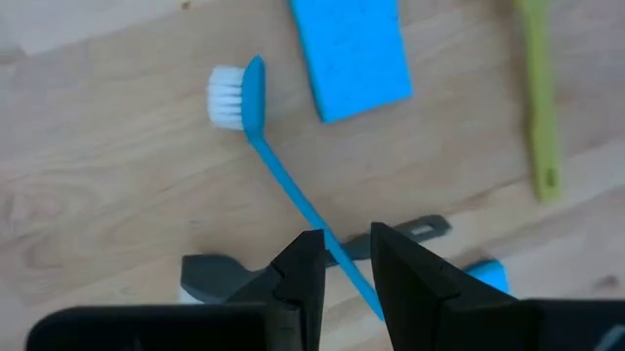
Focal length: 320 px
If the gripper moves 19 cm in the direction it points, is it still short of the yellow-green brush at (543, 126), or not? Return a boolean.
False
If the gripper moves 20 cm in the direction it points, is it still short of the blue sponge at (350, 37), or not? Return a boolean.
False
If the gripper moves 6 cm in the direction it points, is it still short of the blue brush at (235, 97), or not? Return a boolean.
True
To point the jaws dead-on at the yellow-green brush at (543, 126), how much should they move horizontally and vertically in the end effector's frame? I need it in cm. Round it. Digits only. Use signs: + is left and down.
(-16, -1)
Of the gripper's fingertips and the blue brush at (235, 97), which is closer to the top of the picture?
The blue brush at (235, 97)
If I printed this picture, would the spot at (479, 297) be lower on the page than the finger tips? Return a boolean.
True
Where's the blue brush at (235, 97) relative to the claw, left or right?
left
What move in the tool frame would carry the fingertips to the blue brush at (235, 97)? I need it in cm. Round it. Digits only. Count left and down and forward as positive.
(5, -4, 8)
